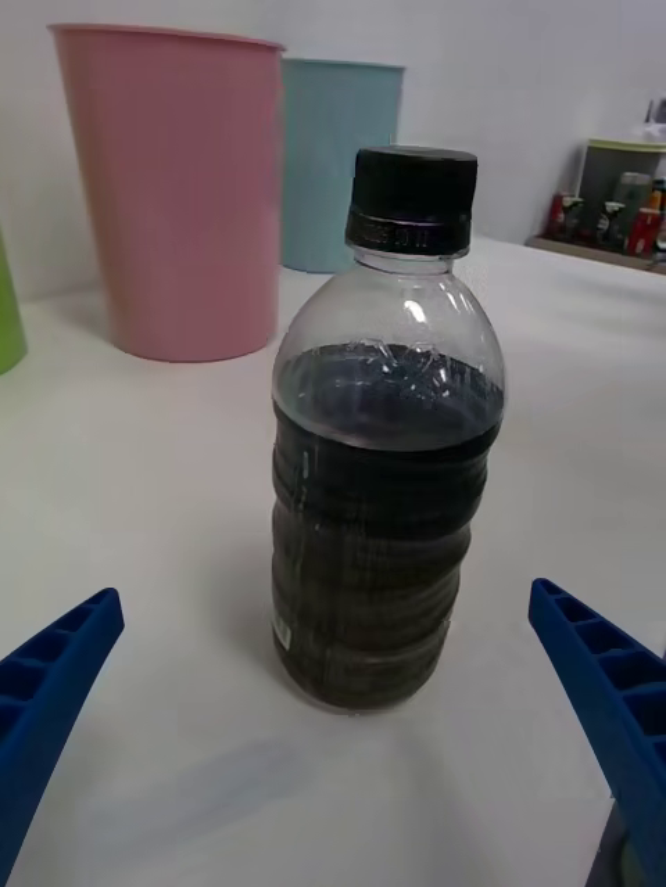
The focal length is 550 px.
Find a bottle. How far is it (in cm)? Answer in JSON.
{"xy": [386, 445], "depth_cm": 13.9}
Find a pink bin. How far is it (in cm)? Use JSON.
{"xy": [175, 186], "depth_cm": 38.3}
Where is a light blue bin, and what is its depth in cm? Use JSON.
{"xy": [337, 161], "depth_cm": 61.7}
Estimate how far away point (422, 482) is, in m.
0.146
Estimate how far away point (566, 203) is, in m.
1.515
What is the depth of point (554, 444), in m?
0.369
